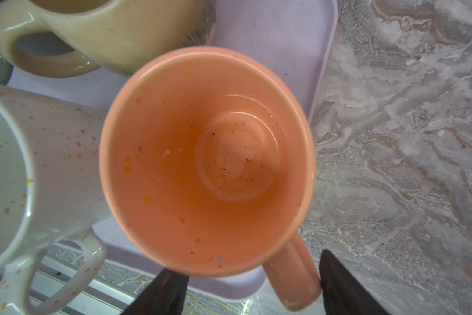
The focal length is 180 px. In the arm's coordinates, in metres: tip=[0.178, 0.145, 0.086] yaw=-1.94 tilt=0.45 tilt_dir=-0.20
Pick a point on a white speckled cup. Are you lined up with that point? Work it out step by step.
White speckled cup: at (49, 202)
Going straight down, the gripper lands at: (256, 212)
Gap right in the picture ≈ -0.096 m
Gap up in the picture ≈ 0.030 m
Picture right, in the arm's axes = (cos(yaw), sin(yaw)) = (cos(-1.94), sin(-1.94)) = (-0.361, -0.933)
Picture up, in the arm's axes = (-sin(yaw), cos(yaw)) = (0.933, -0.361)
Move = gap right * picture right + gap up * picture up = -0.096 * (-0.361, -0.933) + 0.030 * (0.933, -0.361) = (0.063, 0.079) m
Goal = tip + move = (0.178, 0.145) + (0.063, 0.079) = (0.241, 0.224) m
Distance to move = sqrt(0.063^2 + 0.079^2) = 0.101 m
Lined up (within 0.02 m)? 0.101 >= 0.02, so no
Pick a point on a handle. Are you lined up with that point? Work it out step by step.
Handle: at (300, 295)
Going straight down, the gripper lands at: (256, 212)
Gap right in the picture ≈ 0.023 m
Gap up in the picture ≈ -0.008 m
Picture right, in the arm's axes = (cos(yaw), sin(yaw)) = (cos(-1.94), sin(-1.94)) = (-0.361, -0.933)
Picture up, in the arm's axes = (-sin(yaw), cos(yaw)) = (0.933, -0.361)
Move = gap right * picture right + gap up * picture up = 0.023 * (-0.361, -0.933) + (-0.008) * (0.933, -0.361) = (-0.016, -0.019) m
Goal = tip + move = (0.178, 0.145) + (-0.016, -0.019) = (0.162, 0.126) m
Distance to move = sqrt((-0.016)^2 + (-0.019)^2) = 0.025 m
Lined up (within 0.02 m)? 0.025 >= 0.02, so no
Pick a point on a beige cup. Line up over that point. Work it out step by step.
Beige cup: at (117, 34)
Going straight down, the gripper lands at: (256, 212)
Gap right in the picture ≈ -0.064 m
Gap up in the picture ≈ 0.107 m
Picture right, in the arm's axes = (cos(yaw), sin(yaw)) = (cos(-1.94), sin(-1.94)) = (-0.361, -0.933)
Picture up, in the arm's axes = (-sin(yaw), cos(yaw)) = (0.933, -0.361)
Move = gap right * picture right + gap up * picture up = -0.064 * (-0.361, -0.933) + 0.107 * (0.933, -0.361) = (0.123, 0.021) m
Goal = tip + move = (0.178, 0.145) + (0.123, 0.021) = (0.301, 0.166) m
Distance to move = sqrt(0.123^2 + 0.021^2) = 0.125 m
Lined up already (within 0.02 m)? 0.125 >= 0.02, so no
